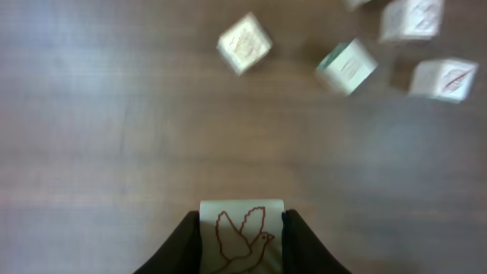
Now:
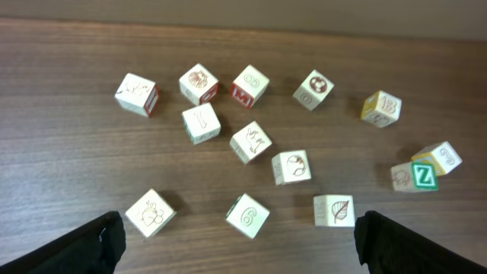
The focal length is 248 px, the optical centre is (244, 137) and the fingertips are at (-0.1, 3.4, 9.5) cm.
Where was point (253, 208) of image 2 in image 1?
[359, 59]
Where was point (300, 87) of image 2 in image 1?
out of view
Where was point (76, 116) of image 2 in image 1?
out of view
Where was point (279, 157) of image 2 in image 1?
[405, 2]
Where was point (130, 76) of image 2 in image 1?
out of view
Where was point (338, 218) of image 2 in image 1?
[448, 89]
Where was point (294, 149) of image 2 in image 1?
out of view
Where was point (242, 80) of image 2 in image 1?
out of view
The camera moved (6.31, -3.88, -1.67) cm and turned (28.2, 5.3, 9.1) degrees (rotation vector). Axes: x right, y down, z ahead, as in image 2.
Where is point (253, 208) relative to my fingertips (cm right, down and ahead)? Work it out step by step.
Same point in image 1: (359, 59)
Lens distortion: small
Without the rotation = (359, 59) rotated by (-28.2, -5.3, -9.1) degrees = (325, 170)
Shift in x = 325 − 253 = 72 px
Pixels from centre = 325 − 244 = 81 px
Depth = (focal length × move right − pixels from centre × move ahead) ÷ shift = (248 × 6.31 − 81 × (-1.67)) ÷ 72 = (1564.88 − (-135.27)) ÷ 72 = 1700.15 ÷ 72 = 23.6 cm
Right of the camera = (x − centre x) × depth ÷ focal length = (253 − 244) × 23.6 ÷ 248 = 0.9 cm
Down from the camera = (y − centre y) × depth ÷ focal length = (208 − 137) × 23.6 ÷ 248 = 6.8 cm
From the fingertips = (right, down, depth) − fingertips = (0.9, 6.8, 23.6) − (-0.1, 3.4, 9.5) = (1.0, 3.4, 14.1) cm
Is that point where the fingertips would close? no
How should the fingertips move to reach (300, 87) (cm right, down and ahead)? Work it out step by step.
Same point in image 1: out of view, so can't triangulate
Depth by eye ≈ 29.3 cm
Right of the camera = (x − centre x) × depth ÷ focal length = (300 − 244) × 29.3 ÷ 248 = 6.6 cm
Down from the camera = (y − centre y) × depth ÷ focal length = (87 − 137) × 29.3 ÷ 248 = -5.9 cm
From the fingertips = (right, down, depth) − fingertips = (6.6, -5.9, 29.3) − (-0.1, 3.4, 9.5) = (6.7, -9.3, 19.8) cm
Is that point where the fingertips would close? no
